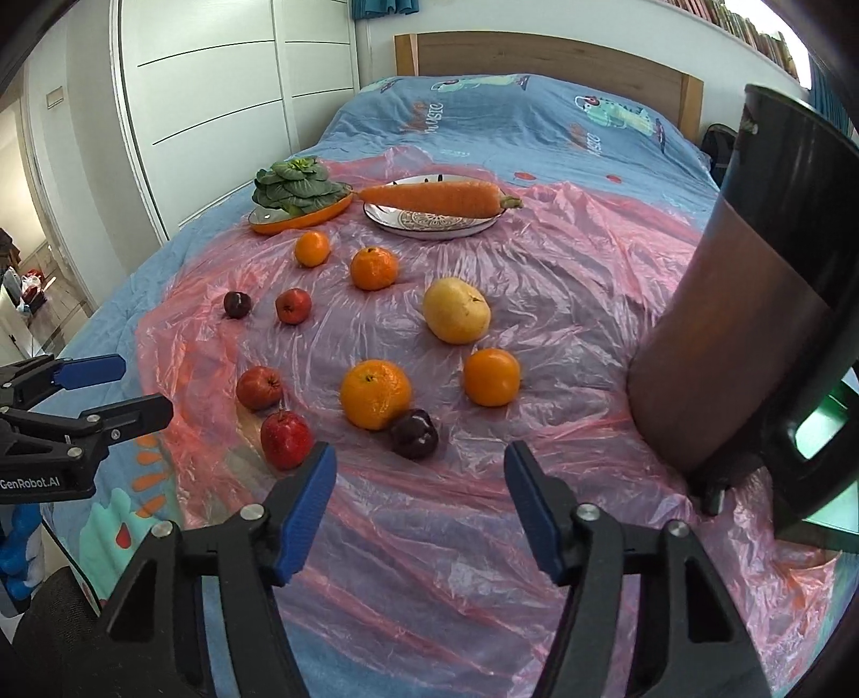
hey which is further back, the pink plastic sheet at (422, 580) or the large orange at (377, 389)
large orange

